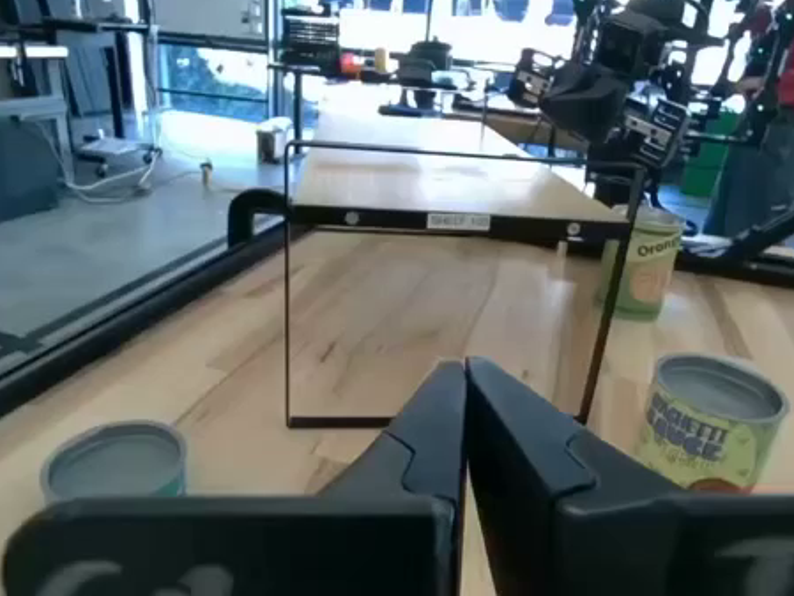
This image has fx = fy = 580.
Only counting the approach direction, the blue-grey-topped can at pixel (122, 460) is forward of the fingertip plane by 0.145 m.
In the wrist camera image, the vertical offset of the blue-grey-topped can at pixel (122, 460) from the gripper's pointing line is 0.128 m down.
The off-center distance of the blue-grey-topped can at pixel (122, 460) from the gripper centerline is 0.156 m to the left.
